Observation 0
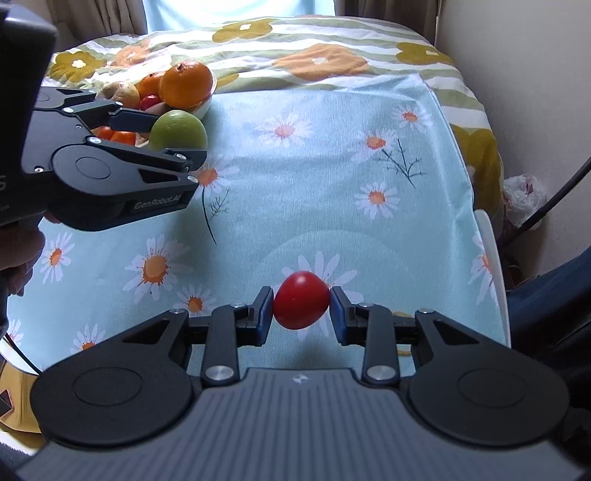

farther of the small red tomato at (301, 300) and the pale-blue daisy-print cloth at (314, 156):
The pale-blue daisy-print cloth
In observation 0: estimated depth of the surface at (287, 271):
20.6 cm
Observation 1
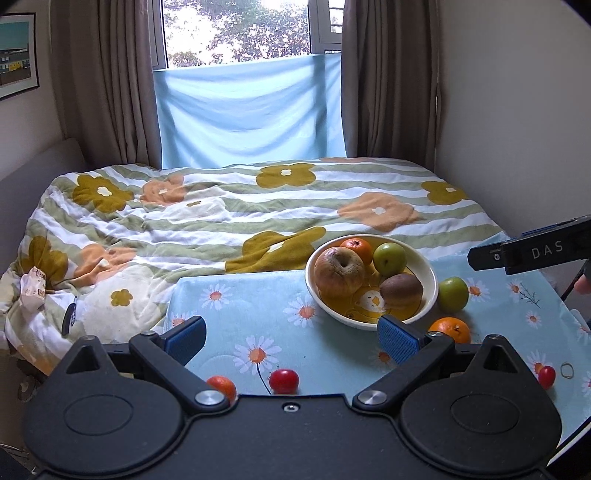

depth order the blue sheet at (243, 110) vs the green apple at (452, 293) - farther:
The blue sheet
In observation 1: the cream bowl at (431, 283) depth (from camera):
37.5 cm
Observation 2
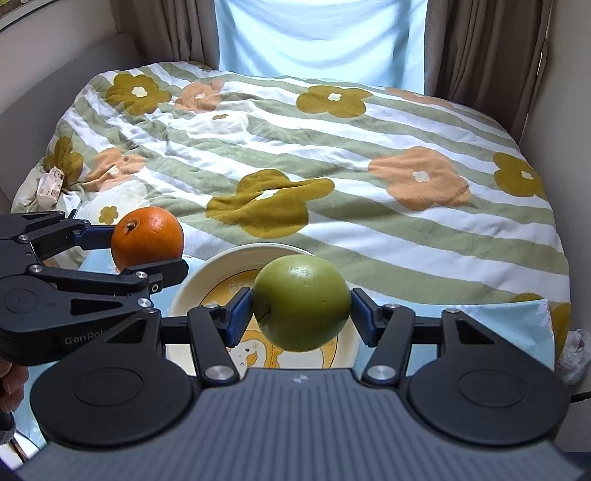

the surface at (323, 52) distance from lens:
121.9 cm
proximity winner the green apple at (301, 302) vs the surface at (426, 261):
The green apple at (301, 302)
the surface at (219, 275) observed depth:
31.4 cm
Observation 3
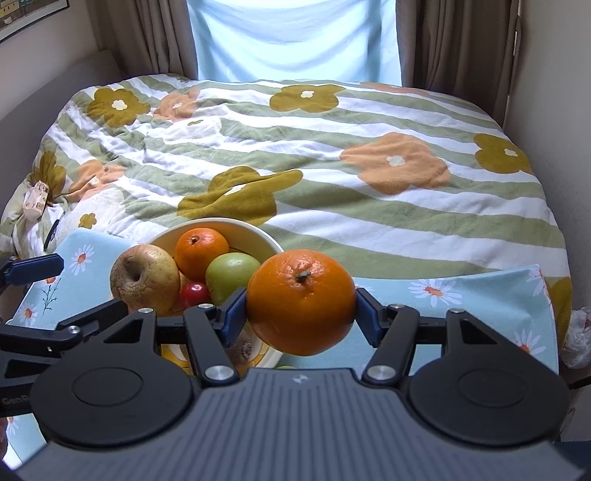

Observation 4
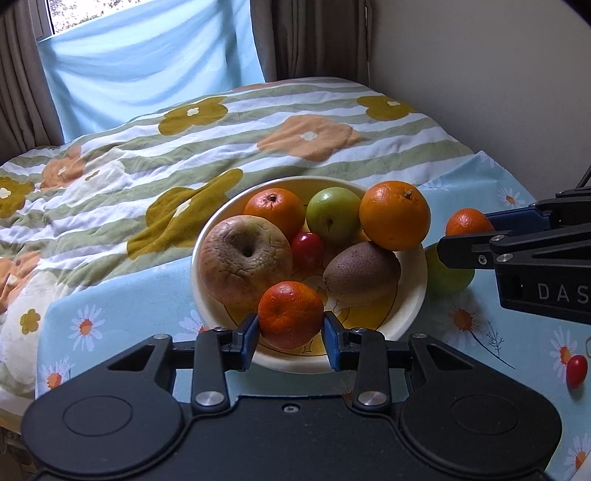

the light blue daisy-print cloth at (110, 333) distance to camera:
22.2 cm
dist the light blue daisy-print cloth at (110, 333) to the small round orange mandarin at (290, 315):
20.3 cm
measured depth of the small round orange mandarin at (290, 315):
13.5 cm
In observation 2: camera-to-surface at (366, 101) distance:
91.5 cm
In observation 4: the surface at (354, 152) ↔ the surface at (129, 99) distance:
120.1 cm
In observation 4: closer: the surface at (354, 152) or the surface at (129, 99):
The surface at (354, 152)
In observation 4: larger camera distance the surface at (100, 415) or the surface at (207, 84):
The surface at (207, 84)
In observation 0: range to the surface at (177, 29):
124.9 cm
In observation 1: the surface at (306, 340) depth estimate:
35.0 cm
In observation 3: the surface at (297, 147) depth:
75.6 cm
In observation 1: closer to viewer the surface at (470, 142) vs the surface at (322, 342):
The surface at (322, 342)
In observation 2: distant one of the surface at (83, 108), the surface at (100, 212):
The surface at (83, 108)
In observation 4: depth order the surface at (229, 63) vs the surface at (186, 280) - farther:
The surface at (229, 63)
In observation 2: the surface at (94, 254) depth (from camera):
35.4 cm
